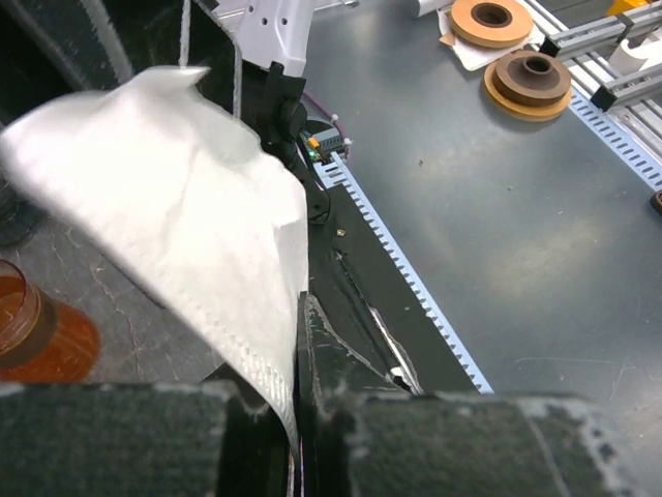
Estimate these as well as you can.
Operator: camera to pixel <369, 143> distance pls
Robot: The depth is 0.578m.
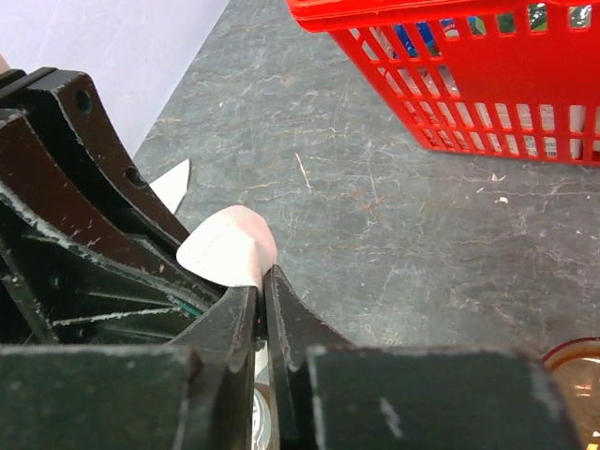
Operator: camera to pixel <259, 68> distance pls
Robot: The depth is 0.647m.
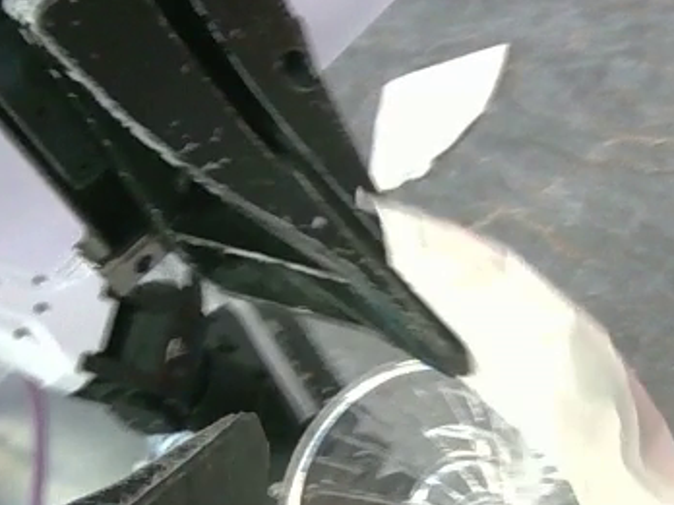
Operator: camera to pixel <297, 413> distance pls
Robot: The depth is 0.613m.
